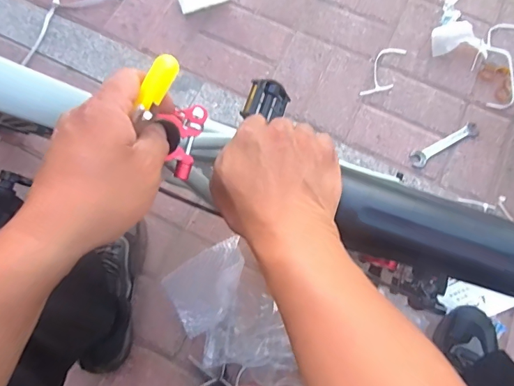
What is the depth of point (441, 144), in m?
0.81
